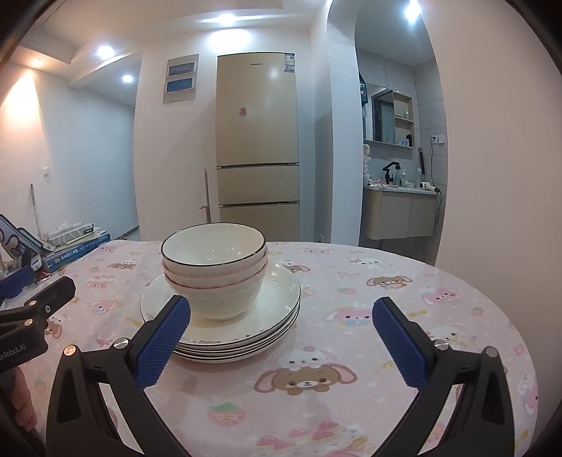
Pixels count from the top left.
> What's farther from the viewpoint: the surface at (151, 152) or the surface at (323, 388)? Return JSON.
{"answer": "surface at (151, 152)"}
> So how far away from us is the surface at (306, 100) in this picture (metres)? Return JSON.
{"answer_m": 1.63}
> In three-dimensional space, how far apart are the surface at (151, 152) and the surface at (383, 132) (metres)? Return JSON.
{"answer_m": 2.17}
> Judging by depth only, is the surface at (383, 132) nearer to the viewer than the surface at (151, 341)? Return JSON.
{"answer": false}
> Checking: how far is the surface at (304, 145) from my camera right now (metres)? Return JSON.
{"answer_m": 1.75}
